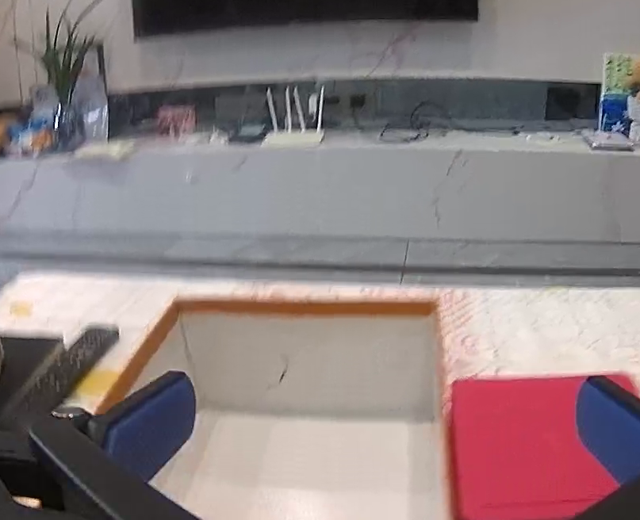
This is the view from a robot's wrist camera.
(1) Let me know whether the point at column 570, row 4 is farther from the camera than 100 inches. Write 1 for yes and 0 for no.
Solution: 0
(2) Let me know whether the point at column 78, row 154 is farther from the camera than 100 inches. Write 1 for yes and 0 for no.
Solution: 0
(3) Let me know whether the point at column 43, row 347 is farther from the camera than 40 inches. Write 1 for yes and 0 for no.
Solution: 0
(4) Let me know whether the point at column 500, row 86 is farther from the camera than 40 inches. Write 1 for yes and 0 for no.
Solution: 1
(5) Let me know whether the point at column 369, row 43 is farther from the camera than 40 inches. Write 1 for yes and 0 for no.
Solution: 1
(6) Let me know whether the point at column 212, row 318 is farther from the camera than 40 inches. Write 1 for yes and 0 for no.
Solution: 0
